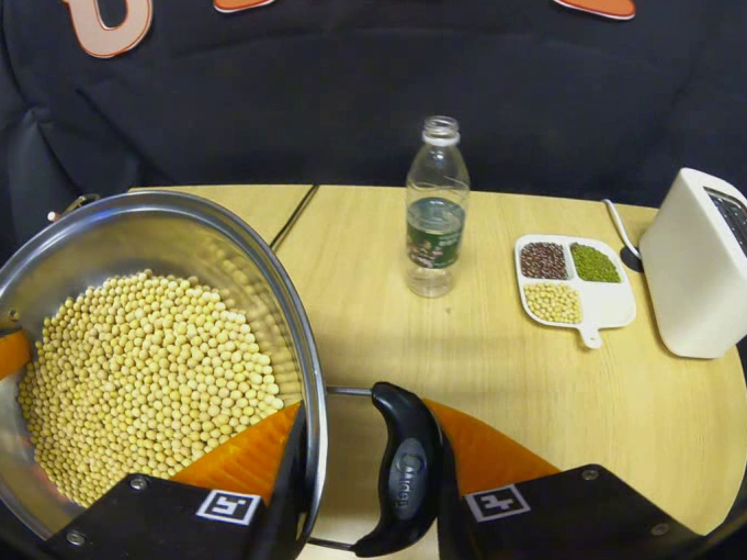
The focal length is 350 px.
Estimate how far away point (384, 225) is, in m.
0.51
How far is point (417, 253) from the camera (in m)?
0.36
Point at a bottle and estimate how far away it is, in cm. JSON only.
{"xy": [436, 186], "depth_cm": 29.3}
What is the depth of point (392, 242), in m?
0.48
